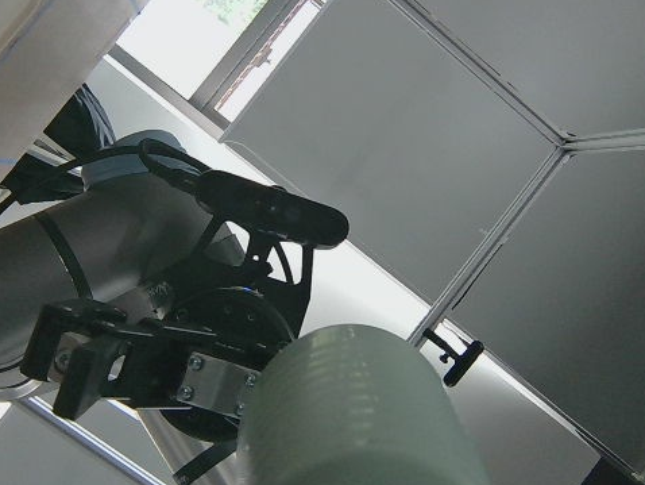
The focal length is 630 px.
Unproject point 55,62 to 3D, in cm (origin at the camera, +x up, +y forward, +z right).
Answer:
(31.0, 106.8, -46.1)

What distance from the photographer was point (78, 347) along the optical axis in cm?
20.4

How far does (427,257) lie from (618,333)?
89.8 cm

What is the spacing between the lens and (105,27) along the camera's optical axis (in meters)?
1.151

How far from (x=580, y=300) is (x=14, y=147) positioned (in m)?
2.187

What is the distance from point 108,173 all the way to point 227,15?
2390mm

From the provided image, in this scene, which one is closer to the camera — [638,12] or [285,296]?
[285,296]

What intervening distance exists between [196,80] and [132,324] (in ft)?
8.375

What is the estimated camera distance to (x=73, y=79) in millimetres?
1206

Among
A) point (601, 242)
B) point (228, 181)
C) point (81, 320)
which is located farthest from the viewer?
point (601, 242)

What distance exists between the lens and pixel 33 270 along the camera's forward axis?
399 mm

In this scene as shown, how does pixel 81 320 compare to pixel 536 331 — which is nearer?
pixel 81 320

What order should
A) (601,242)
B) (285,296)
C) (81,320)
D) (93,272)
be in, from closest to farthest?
(81,320) → (285,296) → (93,272) → (601,242)

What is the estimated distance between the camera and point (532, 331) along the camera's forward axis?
256.6 centimetres

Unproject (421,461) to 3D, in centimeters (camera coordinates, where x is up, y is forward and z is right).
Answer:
(-4.3, 12.5, 1.9)

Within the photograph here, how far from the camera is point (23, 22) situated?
32.63 inches

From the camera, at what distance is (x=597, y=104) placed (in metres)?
2.442

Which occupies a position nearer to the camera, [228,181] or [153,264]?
[228,181]

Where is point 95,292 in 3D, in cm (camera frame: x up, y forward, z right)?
(-3.3, 42.3, -15.3)

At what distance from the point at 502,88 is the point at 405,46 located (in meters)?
0.990

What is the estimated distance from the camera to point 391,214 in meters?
2.384

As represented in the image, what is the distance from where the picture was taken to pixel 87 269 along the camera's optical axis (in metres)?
0.416
